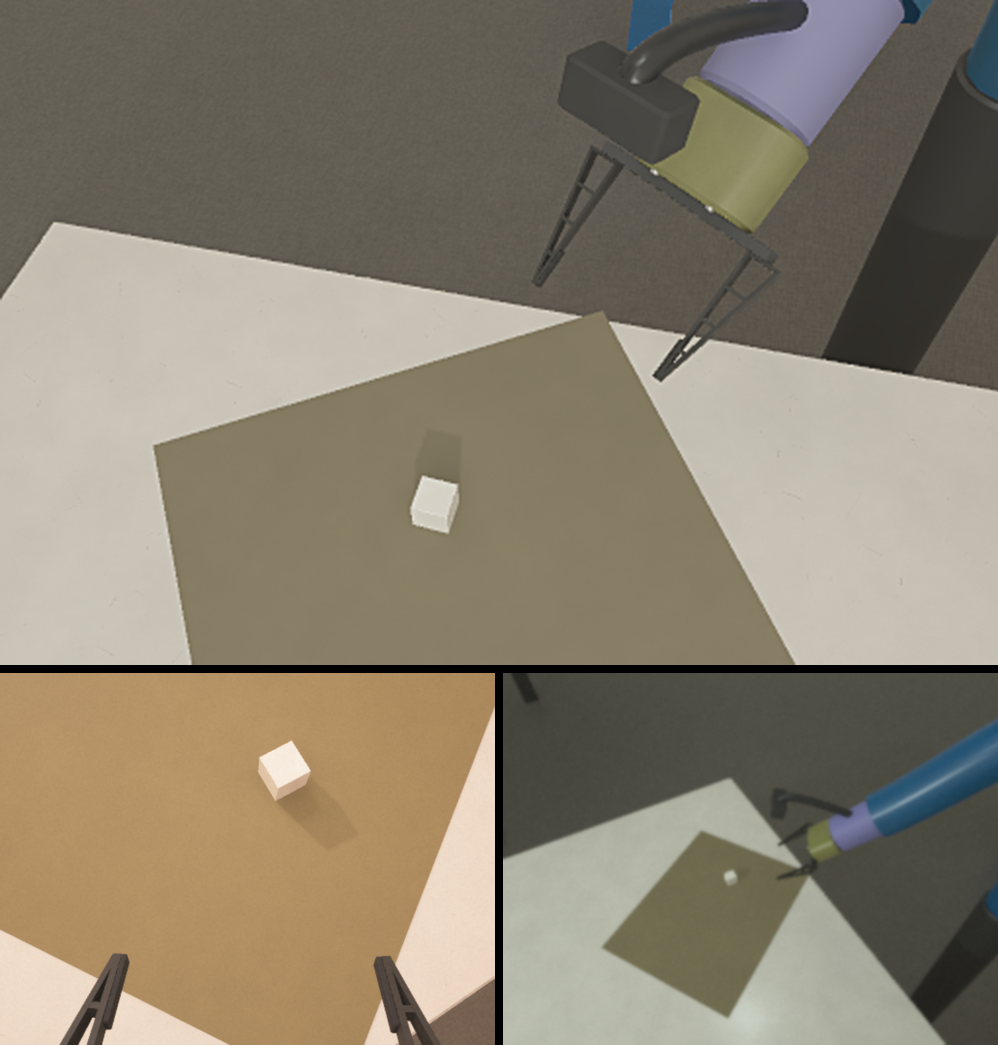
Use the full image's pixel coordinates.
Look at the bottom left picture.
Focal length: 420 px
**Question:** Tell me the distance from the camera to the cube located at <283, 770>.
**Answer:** 22.5cm

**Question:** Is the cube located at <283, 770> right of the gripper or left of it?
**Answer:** Right

